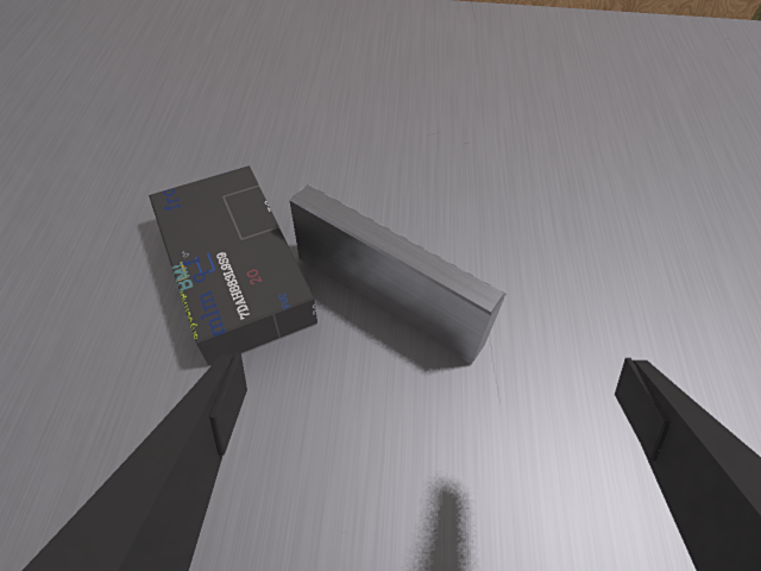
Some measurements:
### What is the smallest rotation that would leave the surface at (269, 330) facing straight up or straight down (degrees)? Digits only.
90

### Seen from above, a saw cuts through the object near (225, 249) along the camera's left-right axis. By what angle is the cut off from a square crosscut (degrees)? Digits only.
28

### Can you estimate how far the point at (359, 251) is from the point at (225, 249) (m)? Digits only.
0.055

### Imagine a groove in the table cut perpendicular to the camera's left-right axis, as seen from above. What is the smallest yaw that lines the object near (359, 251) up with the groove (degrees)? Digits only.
58

